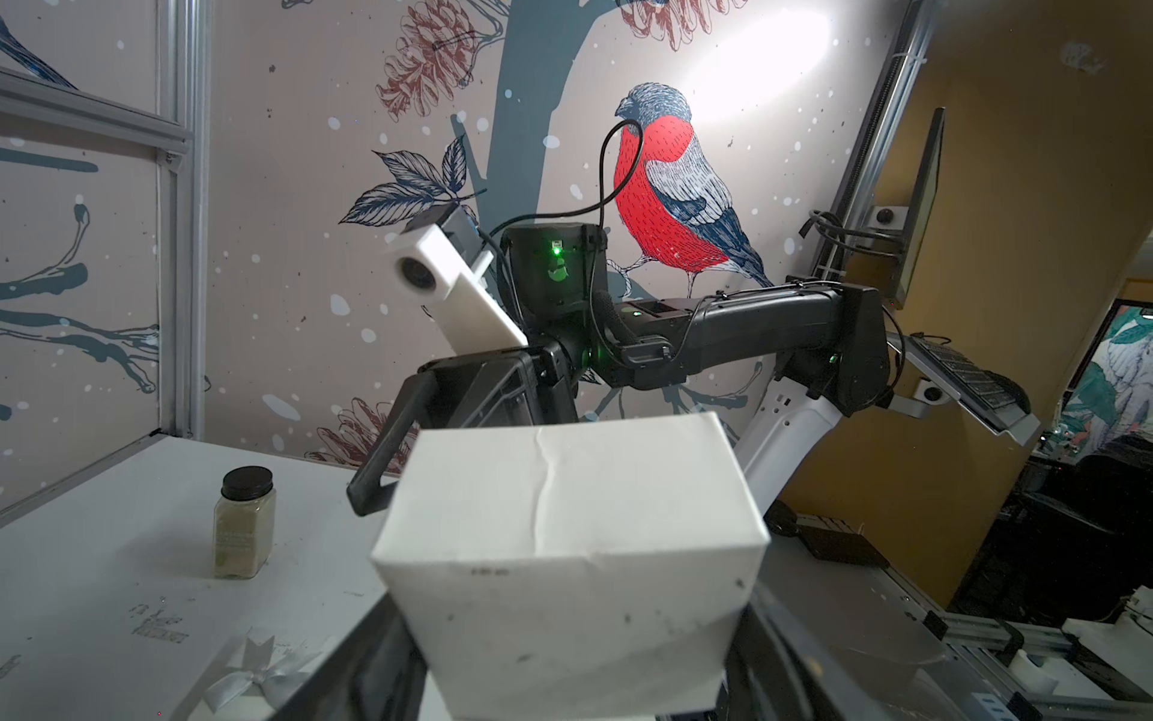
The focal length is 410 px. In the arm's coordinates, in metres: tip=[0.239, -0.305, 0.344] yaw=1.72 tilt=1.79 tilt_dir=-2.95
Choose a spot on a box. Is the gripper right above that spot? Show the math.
Box: pixel (570, 549)
Where the gripper would land: (574, 581)
Error right in the picture ~ -0.005 m
Error up in the picture ~ -0.021 m (measured parallel to the ground, though from here the point appears above the landing spot)
Picture right, in the arm's axes = (cos(yaw), sin(yaw)) = (cos(1.72), sin(1.72)) = (-0.149, 0.989)
Picture up, in the arm's axes = (-sin(yaw), cos(yaw)) = (-0.989, -0.149)
Move = error right * picture right + error up * picture up = -0.005 * (-0.149, 0.989) + (-0.021) * (-0.989, -0.149) = (0.022, -0.002) m
New position = tip + move = (0.239, -0.305) + (0.022, -0.002) = (0.261, -0.307) m
Length of the move = sqrt(0.022**2 + (-0.002)**2) = 0.022 m
Lined up (within 0.02 m)? 0.022 >= 0.02, so no
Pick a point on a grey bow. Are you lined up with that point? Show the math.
Grey bow: pixel (278, 679)
Where the gripper would land: (574, 581)
Error right in the picture ~ -0.182 m
Error up in the picture ~ 0.177 m (measured parallel to the ground, though from here the point appears below the landing spot)
Picture right, in the arm's axes = (cos(yaw), sin(yaw)) = (cos(1.72), sin(1.72)) = (-0.149, 0.989)
Picture up, in the arm's axes = (-sin(yaw), cos(yaw)) = (-0.989, -0.149)
Move = error right * picture right + error up * picture up = -0.182 * (-0.149, 0.989) + 0.177 * (-0.989, -0.149) = (-0.148, -0.206) m
New position = tip + move = (0.239, -0.305) + (-0.148, -0.206) = (0.091, -0.511) m
Length of the move = sqrt((-0.148)**2 + (-0.206)**2) = 0.254 m
Lined up (within 0.02 m)? 0.254 >= 0.02, so no
